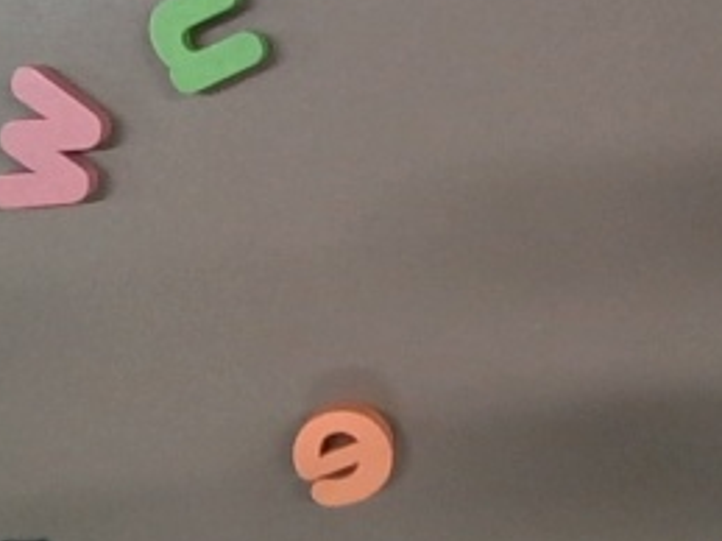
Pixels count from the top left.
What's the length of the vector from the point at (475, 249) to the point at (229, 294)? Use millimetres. roughly 64 millimetres
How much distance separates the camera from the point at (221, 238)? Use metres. 0.280 metres or so.
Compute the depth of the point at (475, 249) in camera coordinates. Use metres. It's about 0.274 metres away.
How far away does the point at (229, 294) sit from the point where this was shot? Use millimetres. Around 284 millimetres.
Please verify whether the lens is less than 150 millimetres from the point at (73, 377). no
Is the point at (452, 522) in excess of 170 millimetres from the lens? yes
